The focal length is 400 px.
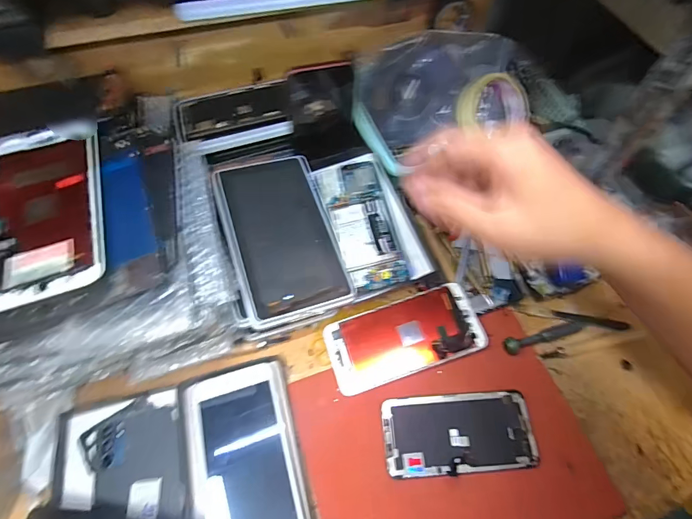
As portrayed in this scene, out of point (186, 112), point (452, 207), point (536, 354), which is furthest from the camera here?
point (186, 112)

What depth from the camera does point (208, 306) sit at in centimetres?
32.2

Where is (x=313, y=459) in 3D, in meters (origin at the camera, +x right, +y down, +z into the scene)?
(-0.028, 0.179, 0.366)

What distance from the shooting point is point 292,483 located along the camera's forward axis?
0.35 m

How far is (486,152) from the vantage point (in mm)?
241

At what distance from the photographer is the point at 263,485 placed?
13.87 inches

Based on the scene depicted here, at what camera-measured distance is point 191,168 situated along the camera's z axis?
1.218 feet

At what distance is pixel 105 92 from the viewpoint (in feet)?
1.33

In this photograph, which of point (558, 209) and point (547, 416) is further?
point (547, 416)

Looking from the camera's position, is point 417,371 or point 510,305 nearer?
point 417,371

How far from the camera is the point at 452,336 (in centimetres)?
40.8

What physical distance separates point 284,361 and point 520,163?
0.960ft

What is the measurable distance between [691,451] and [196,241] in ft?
1.61

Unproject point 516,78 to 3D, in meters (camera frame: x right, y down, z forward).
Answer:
(0.219, -0.232, 0.495)

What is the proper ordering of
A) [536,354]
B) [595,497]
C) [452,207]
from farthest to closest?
[536,354], [595,497], [452,207]

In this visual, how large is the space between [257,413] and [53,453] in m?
0.17

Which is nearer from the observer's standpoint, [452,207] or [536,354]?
[452,207]

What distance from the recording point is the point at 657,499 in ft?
1.15

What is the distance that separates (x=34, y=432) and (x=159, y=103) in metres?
0.34

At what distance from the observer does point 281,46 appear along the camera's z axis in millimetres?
471

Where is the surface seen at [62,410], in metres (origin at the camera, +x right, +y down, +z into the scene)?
(-0.262, 0.140, 0.386)

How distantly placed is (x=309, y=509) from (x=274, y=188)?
0.30 meters

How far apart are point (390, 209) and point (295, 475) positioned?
0.27m
